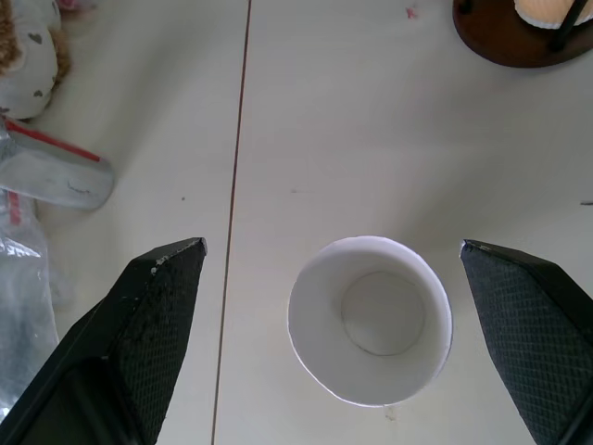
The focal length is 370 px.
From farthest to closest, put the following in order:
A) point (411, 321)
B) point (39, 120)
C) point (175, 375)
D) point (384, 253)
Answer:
point (39, 120), point (411, 321), point (384, 253), point (175, 375)

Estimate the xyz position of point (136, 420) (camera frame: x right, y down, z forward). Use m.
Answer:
(-0.028, 0.035, 0.064)

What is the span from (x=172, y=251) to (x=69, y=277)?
0.268m

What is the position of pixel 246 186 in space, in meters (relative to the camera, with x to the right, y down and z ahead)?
(-0.037, -0.027, 0.268)

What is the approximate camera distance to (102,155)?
0.314m

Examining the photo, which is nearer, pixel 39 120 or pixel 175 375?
pixel 175 375

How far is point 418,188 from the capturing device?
233 millimetres

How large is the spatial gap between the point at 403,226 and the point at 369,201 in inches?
1.08

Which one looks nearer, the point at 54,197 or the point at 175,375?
the point at 175,375

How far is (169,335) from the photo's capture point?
0.247 feet

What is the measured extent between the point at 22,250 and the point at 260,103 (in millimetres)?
231

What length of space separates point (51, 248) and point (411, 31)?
332mm

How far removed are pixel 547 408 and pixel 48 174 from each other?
0.302 meters

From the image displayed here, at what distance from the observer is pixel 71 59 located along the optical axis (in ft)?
1.157

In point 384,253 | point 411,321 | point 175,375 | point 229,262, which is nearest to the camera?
point 175,375

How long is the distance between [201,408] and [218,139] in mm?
194

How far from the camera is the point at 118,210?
0.297 metres

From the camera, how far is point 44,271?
0.301 meters

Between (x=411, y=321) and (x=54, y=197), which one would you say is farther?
(x=54, y=197)

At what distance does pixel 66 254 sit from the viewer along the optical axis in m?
0.301

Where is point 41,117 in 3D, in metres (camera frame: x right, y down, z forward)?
(-0.245, -0.102, 0.347)

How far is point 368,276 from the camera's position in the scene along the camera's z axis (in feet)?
0.757

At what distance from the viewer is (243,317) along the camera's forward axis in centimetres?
25.0
